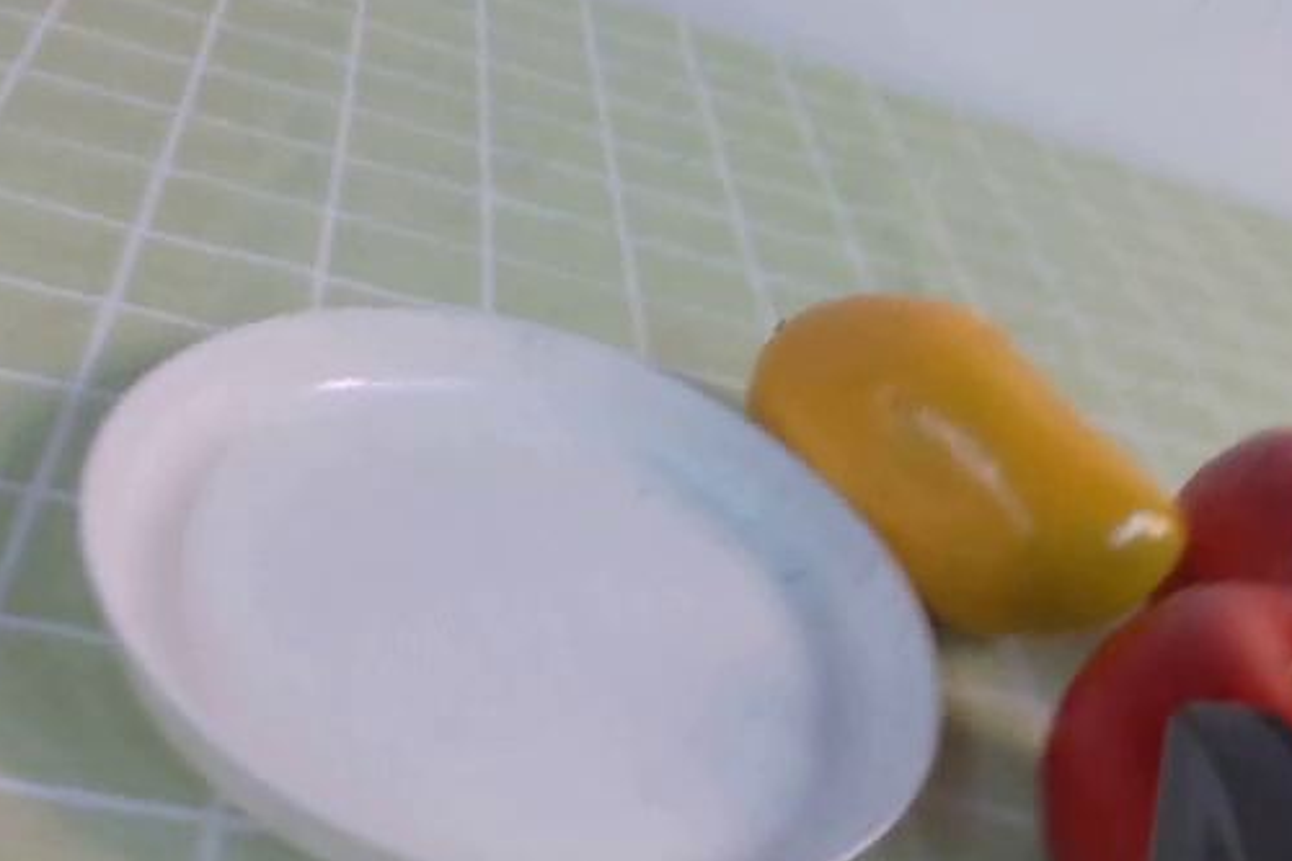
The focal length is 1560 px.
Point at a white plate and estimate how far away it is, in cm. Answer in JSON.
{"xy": [500, 608], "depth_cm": 33.7}
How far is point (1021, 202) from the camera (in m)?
0.674
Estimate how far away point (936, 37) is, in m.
0.733
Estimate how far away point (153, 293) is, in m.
0.392
